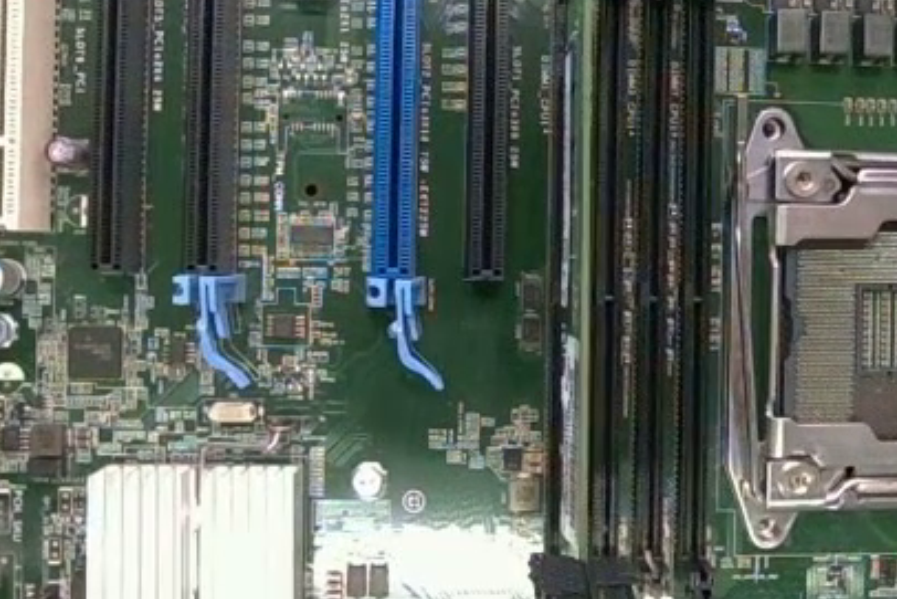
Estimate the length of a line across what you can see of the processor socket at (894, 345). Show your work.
Real size ≈ 8.4 cm
Edges: (892, 156), (896, 508)
Size in pixels = √((896 - 892)² + (508 - 156)²) = 352 px
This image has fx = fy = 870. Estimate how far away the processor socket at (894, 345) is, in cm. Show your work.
Depth = focal length × real size / size in pixels = 870 × 8.4 / 352 = 20.8 cm
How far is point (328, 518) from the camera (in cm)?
20.1
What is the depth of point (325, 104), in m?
0.20
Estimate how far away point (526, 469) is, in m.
0.20
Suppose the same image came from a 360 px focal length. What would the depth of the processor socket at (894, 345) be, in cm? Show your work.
Depth = focal length × real size / size in pixels = 360 × 8.4 / 352 = 8.6 cm
